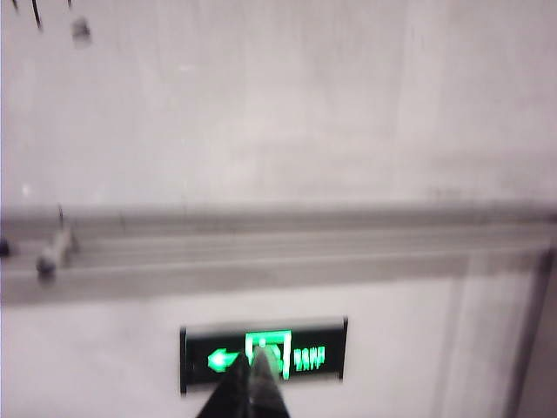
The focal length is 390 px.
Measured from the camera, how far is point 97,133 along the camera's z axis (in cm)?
44.3

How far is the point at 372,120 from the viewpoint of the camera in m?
0.504

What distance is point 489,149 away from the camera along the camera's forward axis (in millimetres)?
553

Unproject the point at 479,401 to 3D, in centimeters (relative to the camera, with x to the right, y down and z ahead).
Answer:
(57.4, 57.0, 116.6)

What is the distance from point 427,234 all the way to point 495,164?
0.144 metres

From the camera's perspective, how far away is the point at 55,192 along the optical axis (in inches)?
17.91

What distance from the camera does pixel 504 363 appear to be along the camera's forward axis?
114.3cm

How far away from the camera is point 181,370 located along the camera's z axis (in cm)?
92.2

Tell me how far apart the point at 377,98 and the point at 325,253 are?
0.204 metres

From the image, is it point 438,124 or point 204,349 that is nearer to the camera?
point 438,124

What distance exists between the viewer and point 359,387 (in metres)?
1.053

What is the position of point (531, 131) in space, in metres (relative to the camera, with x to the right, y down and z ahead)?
(0.347, -0.107, 0.557)

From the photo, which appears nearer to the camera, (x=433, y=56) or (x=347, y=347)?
(x=433, y=56)

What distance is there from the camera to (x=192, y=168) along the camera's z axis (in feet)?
1.567

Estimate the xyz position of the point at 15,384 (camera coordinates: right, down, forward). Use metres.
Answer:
(-0.578, 0.380, 0.849)

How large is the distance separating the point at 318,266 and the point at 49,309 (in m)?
0.583

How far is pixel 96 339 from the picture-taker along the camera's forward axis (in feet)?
2.822

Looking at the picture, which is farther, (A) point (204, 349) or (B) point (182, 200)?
(A) point (204, 349)

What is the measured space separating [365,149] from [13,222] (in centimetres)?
43.0

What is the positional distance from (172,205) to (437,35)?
385 millimetres

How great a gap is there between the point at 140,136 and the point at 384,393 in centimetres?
95.9
